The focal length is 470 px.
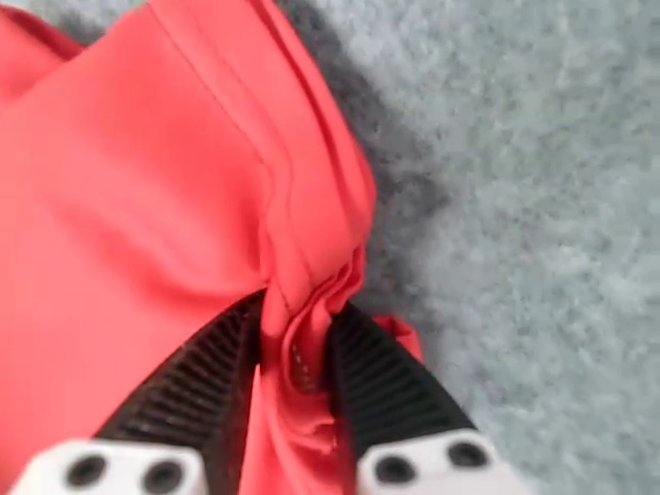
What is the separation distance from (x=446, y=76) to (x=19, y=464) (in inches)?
7.44

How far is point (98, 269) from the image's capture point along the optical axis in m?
0.131

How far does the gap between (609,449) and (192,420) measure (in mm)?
112

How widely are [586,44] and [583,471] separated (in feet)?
0.366

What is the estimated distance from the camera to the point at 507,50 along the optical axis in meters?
0.102

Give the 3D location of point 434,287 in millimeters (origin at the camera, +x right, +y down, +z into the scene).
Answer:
(29, 12, 123)

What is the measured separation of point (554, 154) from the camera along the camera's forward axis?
0.350 feet

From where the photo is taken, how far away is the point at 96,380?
0.144 meters

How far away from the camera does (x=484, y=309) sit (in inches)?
4.81

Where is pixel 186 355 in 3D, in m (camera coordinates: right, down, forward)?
(-0.029, 0.024, 0.100)

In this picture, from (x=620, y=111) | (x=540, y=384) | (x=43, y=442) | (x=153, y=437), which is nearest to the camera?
(x=153, y=437)

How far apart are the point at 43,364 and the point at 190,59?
10.6cm

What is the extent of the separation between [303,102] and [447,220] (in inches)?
1.78

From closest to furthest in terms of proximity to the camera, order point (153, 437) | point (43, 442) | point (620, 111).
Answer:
point (153, 437) < point (620, 111) < point (43, 442)

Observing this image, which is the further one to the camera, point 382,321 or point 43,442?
point 43,442

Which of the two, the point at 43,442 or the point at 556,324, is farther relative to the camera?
the point at 43,442

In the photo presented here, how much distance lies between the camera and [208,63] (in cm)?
10.9

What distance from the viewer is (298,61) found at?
10.3cm

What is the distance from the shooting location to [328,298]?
116 mm

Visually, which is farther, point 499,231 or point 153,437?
point 499,231

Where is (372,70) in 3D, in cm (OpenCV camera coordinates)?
(1.1, -3.9, 10.9)

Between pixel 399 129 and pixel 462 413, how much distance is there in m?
0.064

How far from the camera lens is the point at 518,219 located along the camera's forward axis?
0.371ft
